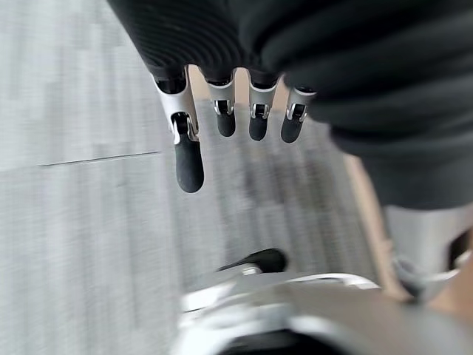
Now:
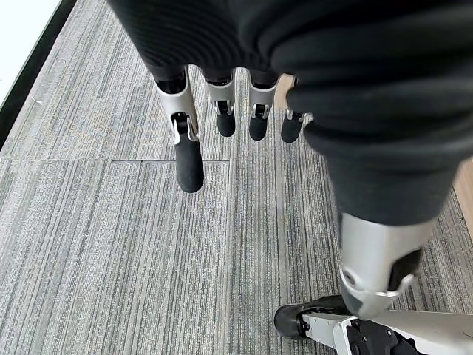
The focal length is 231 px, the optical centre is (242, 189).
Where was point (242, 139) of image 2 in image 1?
hidden
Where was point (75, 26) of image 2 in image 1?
out of view
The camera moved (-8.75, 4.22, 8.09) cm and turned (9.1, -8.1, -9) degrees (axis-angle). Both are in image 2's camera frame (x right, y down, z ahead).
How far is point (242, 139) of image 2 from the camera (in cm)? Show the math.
Same point in image 1: hidden, so can't triangulate
Depth ≈ 60.3 cm
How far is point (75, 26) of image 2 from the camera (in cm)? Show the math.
Same point in image 1: out of view, so can't triangulate
Depth ≈ 82.1 cm
